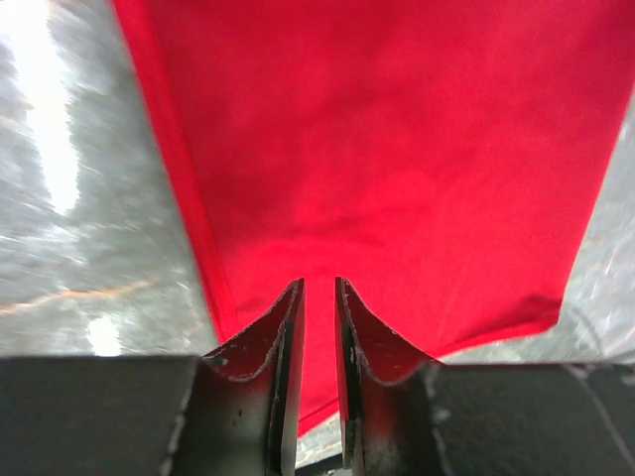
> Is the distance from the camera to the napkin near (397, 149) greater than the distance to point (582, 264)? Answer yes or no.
No
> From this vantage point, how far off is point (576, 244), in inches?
10.9
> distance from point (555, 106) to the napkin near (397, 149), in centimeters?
9.5
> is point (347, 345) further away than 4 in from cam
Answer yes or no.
No
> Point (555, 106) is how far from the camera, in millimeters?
199
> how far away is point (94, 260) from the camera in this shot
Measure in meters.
0.147
